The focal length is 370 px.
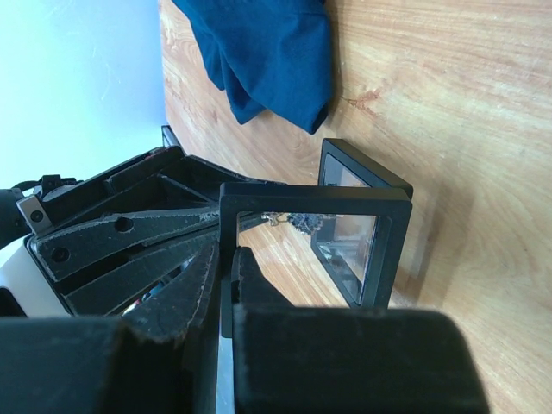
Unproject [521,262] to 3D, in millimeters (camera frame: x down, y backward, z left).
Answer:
(18, -126, -79)

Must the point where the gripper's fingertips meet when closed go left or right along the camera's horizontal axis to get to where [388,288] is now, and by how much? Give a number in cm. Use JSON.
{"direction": "right", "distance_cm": 6.3}

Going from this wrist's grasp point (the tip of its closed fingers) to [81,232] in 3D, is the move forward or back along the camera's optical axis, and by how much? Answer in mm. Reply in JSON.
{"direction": "forward", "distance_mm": 22}

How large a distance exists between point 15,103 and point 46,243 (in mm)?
637

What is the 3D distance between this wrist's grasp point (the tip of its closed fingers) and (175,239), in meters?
0.05

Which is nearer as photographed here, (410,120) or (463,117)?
(463,117)

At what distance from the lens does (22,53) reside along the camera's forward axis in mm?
606

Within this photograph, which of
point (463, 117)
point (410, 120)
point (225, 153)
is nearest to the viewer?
point (463, 117)

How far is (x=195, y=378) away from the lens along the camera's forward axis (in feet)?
0.21

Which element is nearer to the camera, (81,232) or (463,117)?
(463,117)

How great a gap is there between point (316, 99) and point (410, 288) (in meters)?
0.10

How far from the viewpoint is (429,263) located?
0.527 feet

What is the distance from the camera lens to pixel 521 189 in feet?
0.40

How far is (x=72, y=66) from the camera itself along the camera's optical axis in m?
0.65

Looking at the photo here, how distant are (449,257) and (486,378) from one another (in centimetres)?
4.6

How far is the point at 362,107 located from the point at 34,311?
19.2 centimetres

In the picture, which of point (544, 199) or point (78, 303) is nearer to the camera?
point (544, 199)

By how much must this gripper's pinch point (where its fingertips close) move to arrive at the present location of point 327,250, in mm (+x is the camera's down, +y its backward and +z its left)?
(1, -8, -40)

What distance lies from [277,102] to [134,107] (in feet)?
2.00

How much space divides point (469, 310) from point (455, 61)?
9.1cm

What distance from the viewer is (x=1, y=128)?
0.65 m

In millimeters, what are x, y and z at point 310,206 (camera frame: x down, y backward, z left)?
(0, -132, -12)

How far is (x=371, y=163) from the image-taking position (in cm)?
17.0

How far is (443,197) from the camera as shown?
14.9cm

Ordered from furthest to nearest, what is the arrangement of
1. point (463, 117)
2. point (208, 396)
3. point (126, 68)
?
1. point (126, 68)
2. point (463, 117)
3. point (208, 396)

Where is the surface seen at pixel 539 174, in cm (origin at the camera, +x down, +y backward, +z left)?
(-1.0, -11.6, -7.8)

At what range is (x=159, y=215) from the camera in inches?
7.02
